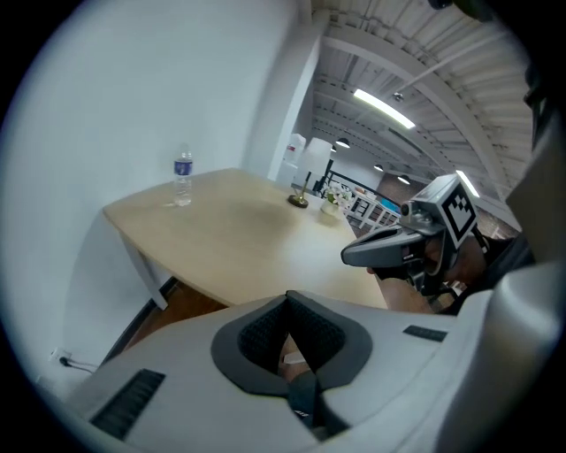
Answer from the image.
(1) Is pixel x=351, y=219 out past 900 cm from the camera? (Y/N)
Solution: N.
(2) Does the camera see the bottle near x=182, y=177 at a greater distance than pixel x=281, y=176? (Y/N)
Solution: N.
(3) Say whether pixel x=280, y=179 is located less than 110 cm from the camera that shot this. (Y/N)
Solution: N.
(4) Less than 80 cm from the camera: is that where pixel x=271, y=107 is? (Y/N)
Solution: N.
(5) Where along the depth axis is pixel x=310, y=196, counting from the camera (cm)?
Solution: 103.5 cm.
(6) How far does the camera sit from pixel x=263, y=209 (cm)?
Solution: 59.1 cm.
